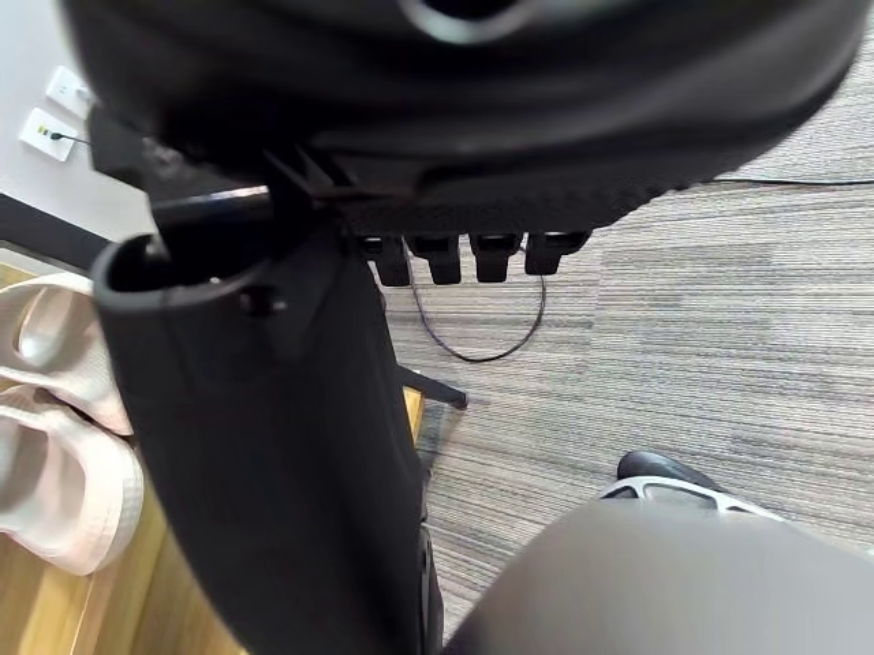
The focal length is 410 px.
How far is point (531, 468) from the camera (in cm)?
59.8
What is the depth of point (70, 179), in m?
0.907
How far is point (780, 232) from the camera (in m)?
0.536
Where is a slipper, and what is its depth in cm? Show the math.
Position in the image: (71, 478)
Edges: (71, 410), (71, 572)
Apparent size = 572 - 410 = 162 px
True size ≈ 10.3 cm
Distance = focal length * true size / apparent size = 410 * 10.3 / 162 = 26.1 cm
